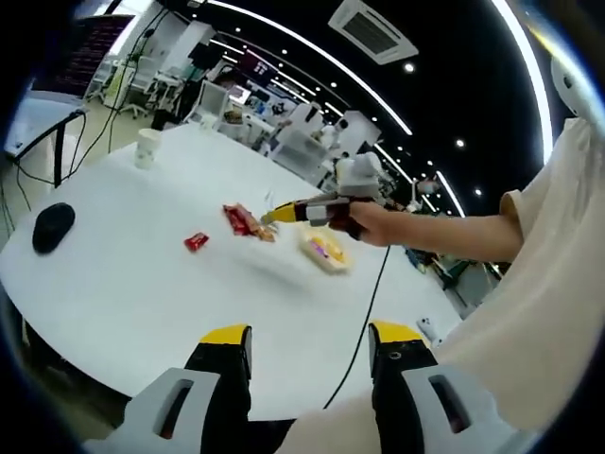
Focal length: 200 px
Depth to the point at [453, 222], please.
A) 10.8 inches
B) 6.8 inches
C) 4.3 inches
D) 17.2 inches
A
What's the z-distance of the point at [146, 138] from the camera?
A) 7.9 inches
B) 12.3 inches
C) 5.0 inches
B
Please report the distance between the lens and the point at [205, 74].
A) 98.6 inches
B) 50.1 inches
A
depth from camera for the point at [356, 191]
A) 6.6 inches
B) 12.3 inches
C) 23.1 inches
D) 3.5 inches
B
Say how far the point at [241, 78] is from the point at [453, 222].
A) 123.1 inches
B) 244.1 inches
A
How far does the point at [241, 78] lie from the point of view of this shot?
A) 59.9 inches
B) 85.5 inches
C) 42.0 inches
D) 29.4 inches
B
